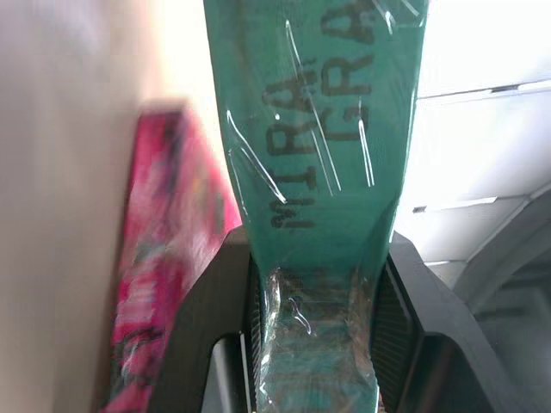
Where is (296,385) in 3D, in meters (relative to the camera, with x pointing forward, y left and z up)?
(0.079, -0.005, -0.041)

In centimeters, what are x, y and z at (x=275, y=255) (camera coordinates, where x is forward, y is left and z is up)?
(7.0, 0.0, -1.0)

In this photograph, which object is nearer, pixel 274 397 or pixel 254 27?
pixel 254 27

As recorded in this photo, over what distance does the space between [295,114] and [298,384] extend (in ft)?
0.200

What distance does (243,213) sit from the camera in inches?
2.61

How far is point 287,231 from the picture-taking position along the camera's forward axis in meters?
0.067

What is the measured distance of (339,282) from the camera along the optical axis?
7.3 cm

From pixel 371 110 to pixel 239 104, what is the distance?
0.023 meters

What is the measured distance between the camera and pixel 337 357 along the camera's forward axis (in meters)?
0.077

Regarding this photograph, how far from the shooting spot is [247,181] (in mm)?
64

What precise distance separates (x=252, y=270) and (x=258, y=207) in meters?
0.013

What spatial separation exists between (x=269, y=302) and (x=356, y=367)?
25 mm

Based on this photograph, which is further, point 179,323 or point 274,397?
point 274,397

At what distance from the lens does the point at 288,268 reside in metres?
0.071

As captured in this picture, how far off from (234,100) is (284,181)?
0.056 feet

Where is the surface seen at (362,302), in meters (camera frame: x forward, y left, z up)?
(0.073, -0.019, -0.020)

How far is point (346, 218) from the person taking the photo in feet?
0.213

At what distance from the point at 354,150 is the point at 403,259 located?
0.025m

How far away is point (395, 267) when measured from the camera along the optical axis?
66 millimetres

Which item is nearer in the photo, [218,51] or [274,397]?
[218,51]

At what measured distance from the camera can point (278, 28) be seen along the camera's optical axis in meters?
0.057
